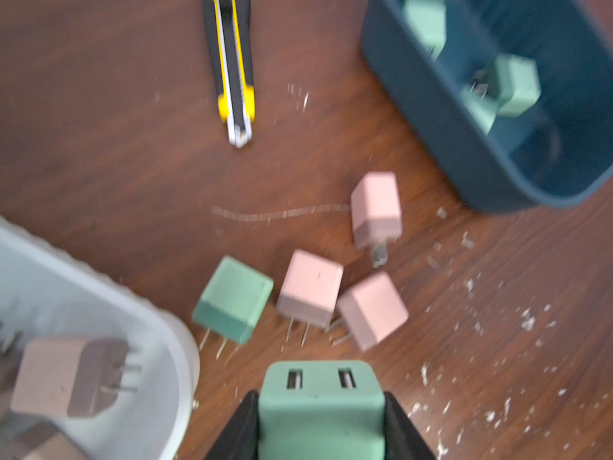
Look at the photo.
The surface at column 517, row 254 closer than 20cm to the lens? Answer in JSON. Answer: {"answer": false}
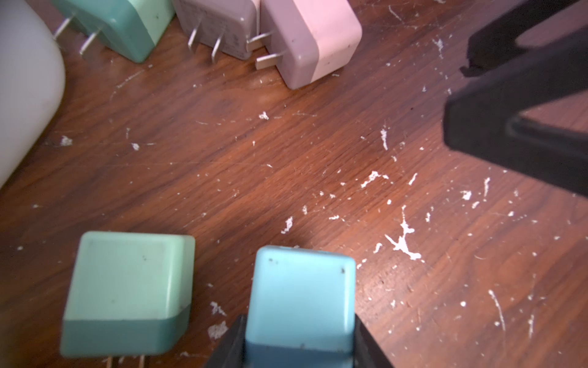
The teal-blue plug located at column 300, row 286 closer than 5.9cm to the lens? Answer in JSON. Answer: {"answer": false}
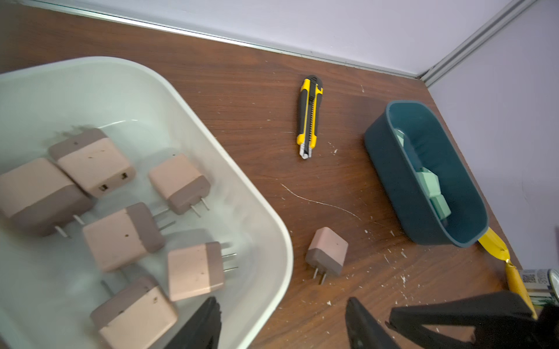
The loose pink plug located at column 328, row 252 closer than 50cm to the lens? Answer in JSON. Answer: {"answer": true}
